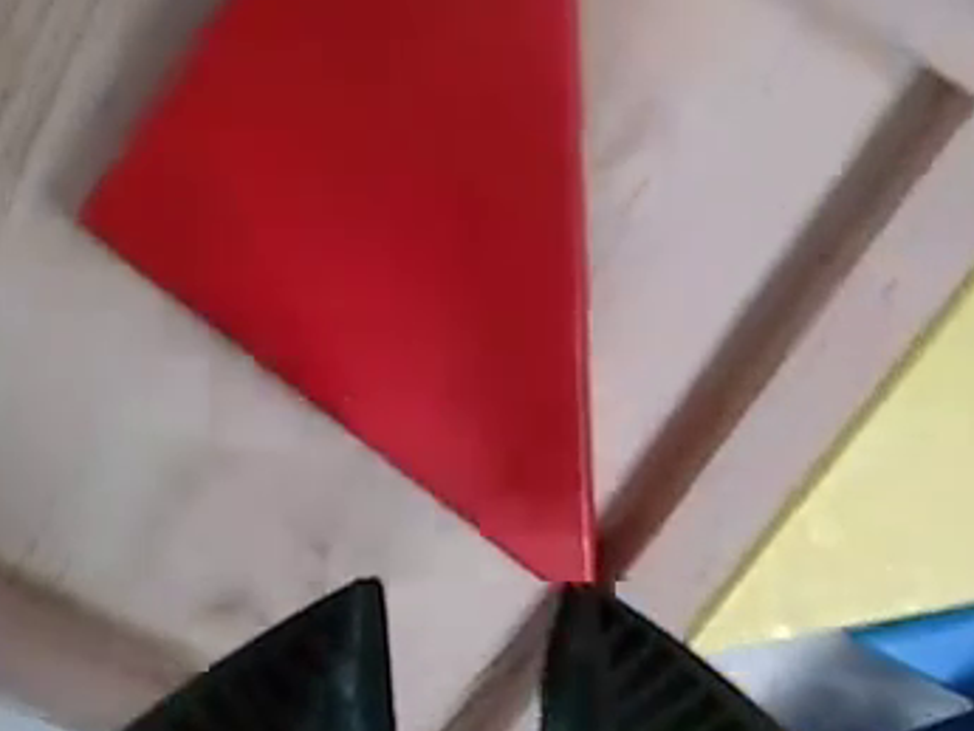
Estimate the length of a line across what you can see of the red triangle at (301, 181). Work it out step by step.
Physical span ≈ 5.0 cm
Endpoints: (96, 188), (581, 173)
Span in the image = √((581 − 96)² + (188 − 173)²) = 485 px
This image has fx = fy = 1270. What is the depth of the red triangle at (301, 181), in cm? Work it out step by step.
Distance = focal length × physical span / span in the image = 1270 × 5.0 / 485 = 13.1 cm
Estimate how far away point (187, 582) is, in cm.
15.4
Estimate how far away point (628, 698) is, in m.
0.109
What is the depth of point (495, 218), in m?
0.128
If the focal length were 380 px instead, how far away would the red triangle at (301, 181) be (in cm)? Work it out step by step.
Distance = focal length × physical span / span in the image = 380 × 5.0 / 485 = 3.9 cm
